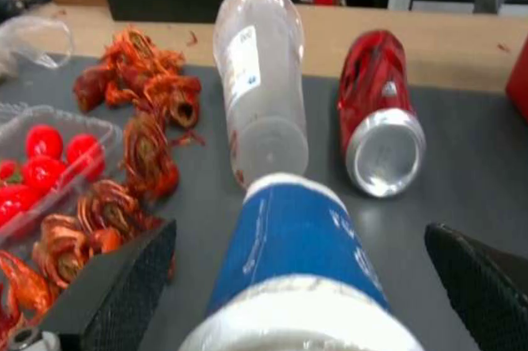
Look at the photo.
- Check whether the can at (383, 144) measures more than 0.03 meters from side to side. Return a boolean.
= True
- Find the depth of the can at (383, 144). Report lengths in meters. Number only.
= 0.226
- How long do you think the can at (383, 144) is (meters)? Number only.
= 0.135
